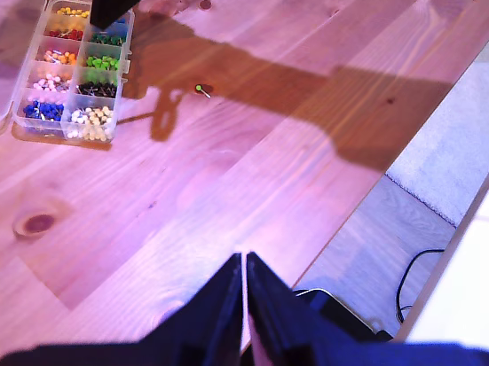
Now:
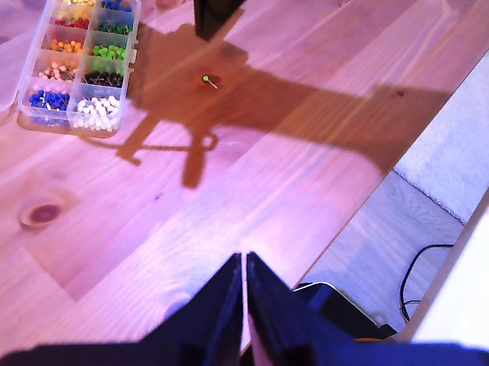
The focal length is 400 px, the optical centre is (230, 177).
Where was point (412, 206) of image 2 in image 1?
[406, 212]
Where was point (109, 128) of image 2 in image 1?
[103, 138]
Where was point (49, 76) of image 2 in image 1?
[43, 87]
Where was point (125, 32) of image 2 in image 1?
[119, 43]
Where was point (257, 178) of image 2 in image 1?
[250, 185]
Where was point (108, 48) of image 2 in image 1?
[102, 59]
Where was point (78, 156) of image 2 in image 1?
[72, 166]
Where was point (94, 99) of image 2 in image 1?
[88, 109]
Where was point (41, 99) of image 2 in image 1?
[35, 110]
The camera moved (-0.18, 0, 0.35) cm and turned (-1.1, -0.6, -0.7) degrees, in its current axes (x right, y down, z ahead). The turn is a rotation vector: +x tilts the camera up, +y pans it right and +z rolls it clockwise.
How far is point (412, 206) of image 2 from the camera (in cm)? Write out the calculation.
In image 1: (406, 212)
Lens distortion: small
Corrected for the turn = (406, 212) rotated by (1.1, 0.6, 0.7) degrees = (410, 207)
Disparity in x = 410 − 412 = -2 px, too small to triangulate
Depth by eye ≈ 127.1 cm
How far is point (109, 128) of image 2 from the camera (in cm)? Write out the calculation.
In image 1: (103, 138)
Lens distortion: small
Corrected for the turn = (103, 138) rotated by (1.1, 0.6, 0.7) degrees = (108, 129)
Disparity in x = 108 − 109 = -1 px, too small to triangulate
Depth by eye ≈ 27.1 cm
